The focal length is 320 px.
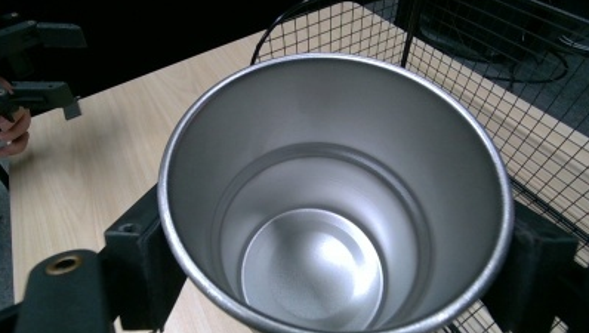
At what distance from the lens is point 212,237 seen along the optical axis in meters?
0.09

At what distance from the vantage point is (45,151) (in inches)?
16.08

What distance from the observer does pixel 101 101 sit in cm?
46.5

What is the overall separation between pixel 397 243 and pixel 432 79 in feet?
1.36

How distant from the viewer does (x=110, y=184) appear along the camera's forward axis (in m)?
0.37

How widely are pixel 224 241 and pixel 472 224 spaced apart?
6.6cm

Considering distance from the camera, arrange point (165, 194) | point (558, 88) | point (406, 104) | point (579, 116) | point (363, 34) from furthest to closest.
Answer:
point (558, 88) > point (579, 116) > point (363, 34) > point (406, 104) > point (165, 194)

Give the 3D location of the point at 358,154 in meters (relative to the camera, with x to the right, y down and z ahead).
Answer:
(0.021, -0.004, 0.104)

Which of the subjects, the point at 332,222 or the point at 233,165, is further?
the point at 332,222

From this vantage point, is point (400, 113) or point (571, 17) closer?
point (400, 113)

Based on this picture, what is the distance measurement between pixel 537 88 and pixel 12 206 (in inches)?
66.67

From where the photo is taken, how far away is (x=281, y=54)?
1.691 feet

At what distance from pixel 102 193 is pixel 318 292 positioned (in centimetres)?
34.6

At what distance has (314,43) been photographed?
529 mm

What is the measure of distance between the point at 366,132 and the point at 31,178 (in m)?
0.44

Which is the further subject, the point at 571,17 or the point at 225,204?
the point at 571,17

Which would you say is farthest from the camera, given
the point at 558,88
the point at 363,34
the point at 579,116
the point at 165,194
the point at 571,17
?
the point at 558,88

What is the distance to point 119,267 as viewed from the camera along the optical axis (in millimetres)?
62

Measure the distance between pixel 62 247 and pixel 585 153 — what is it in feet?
1.86

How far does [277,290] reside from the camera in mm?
103

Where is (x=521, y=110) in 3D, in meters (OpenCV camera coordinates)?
(0.282, -0.070, 0.402)

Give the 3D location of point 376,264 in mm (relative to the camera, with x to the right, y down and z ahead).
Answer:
(27, 32, 107)

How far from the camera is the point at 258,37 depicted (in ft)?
1.81
